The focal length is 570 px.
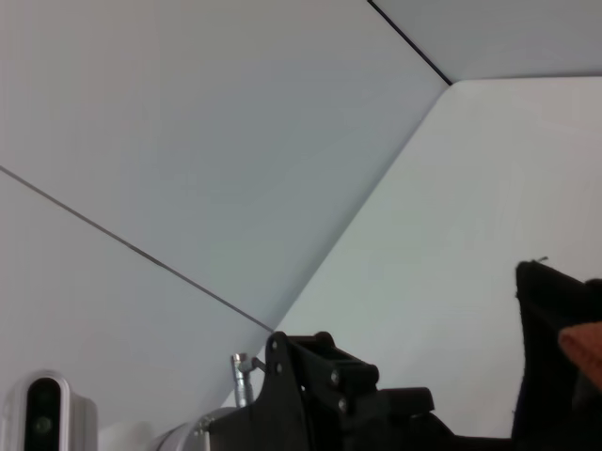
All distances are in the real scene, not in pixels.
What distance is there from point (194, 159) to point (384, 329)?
0.920ft

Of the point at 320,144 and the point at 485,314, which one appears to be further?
the point at 320,144

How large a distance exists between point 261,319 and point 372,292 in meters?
0.17

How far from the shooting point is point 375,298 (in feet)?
2.06

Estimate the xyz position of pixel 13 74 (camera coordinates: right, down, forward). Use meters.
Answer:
(-0.280, -0.145, 0.547)

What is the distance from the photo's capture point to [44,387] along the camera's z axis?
26.7 cm

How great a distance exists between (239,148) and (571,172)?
1.150 feet

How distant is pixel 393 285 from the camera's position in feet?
2.02

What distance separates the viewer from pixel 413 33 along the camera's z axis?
700 millimetres

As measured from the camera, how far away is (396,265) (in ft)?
2.07

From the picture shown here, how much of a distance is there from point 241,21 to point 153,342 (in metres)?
0.38

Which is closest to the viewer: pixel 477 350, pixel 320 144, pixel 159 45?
pixel 477 350

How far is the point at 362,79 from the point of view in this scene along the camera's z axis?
0.71 metres

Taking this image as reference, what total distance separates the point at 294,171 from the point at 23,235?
307 mm

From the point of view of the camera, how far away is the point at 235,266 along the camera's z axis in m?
0.70

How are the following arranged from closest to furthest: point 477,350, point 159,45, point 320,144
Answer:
point 477,350 < point 159,45 < point 320,144

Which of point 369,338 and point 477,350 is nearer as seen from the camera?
point 477,350

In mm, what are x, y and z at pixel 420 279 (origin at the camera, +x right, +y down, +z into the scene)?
(117, 54, 586)

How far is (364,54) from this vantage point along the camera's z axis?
2.292 feet

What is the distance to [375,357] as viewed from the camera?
0.57 m

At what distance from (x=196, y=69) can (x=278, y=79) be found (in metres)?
0.10

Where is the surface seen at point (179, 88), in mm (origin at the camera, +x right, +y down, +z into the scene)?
(-138, -149, 616)
